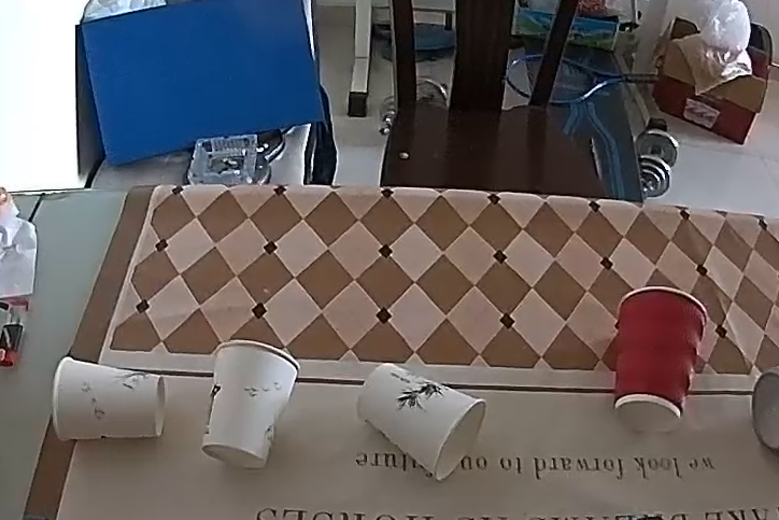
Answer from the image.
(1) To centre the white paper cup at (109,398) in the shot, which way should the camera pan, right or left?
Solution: left
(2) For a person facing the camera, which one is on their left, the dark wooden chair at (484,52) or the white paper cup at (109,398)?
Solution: the dark wooden chair
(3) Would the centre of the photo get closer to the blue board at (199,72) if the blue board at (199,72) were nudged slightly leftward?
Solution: no
